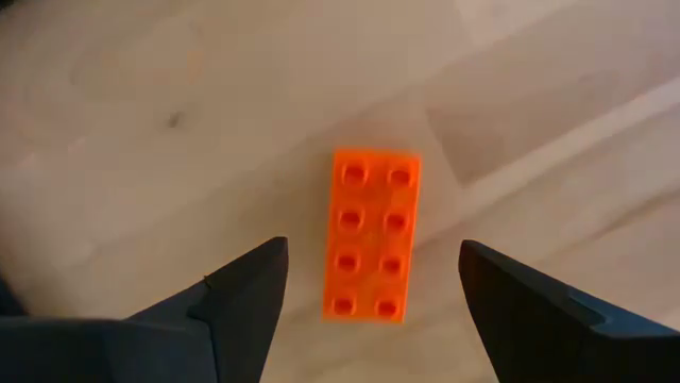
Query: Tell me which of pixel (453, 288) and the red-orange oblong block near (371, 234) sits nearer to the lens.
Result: The red-orange oblong block near (371, 234).
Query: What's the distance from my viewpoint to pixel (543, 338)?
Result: 6.7 centimeters.
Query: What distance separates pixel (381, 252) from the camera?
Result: 13.3 centimeters.
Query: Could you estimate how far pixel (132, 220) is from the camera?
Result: 14.5 centimeters.
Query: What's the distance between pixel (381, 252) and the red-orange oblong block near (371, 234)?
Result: 0.8 centimeters.
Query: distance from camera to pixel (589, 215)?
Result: 15.3 centimeters.
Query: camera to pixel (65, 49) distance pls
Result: 13.7 centimeters.
